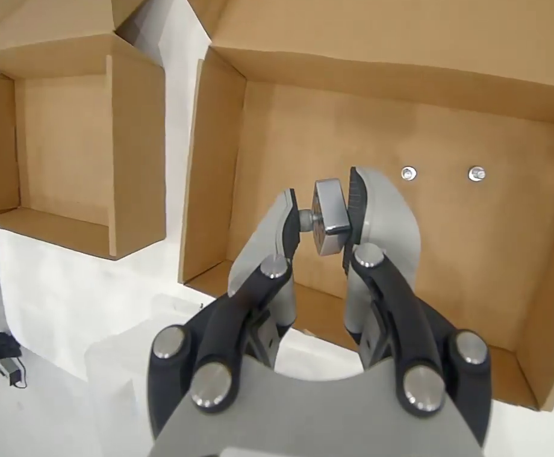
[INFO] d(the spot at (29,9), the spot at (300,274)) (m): 0.511
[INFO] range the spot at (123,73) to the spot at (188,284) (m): 0.222
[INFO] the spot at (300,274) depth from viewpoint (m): 0.313
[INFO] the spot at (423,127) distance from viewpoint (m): 0.231
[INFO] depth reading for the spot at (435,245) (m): 0.250
